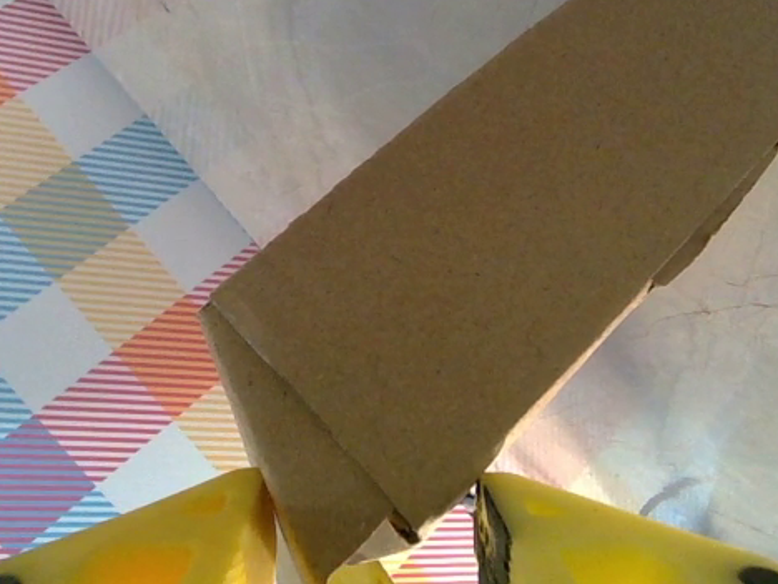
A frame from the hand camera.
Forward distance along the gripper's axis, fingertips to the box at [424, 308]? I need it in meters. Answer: 0.01
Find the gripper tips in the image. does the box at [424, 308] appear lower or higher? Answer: Higher
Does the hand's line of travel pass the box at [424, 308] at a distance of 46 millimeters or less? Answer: Yes
